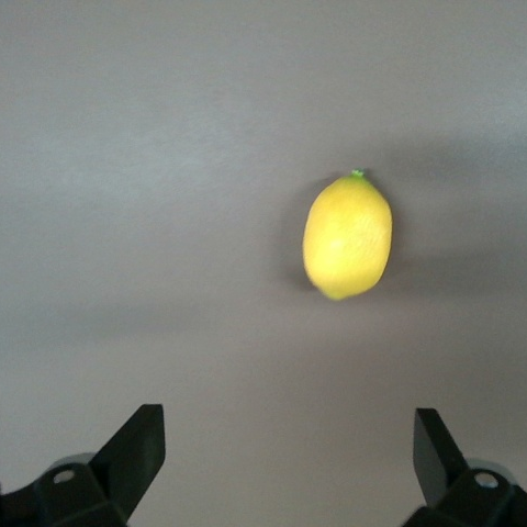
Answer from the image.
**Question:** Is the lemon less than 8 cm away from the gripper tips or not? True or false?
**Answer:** False.

